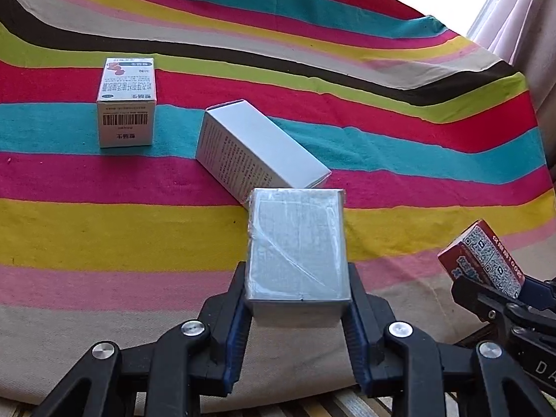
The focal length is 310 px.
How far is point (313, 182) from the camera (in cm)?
16.9
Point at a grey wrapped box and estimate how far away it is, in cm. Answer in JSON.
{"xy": [296, 249], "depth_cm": 9.7}
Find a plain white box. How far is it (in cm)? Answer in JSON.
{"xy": [260, 154], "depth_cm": 16.9}
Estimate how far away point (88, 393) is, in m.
0.049
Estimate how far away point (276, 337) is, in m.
0.143
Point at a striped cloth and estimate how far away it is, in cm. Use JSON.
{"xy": [50, 223], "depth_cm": 13.2}
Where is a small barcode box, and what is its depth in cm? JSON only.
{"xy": [126, 102], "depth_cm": 16.5}
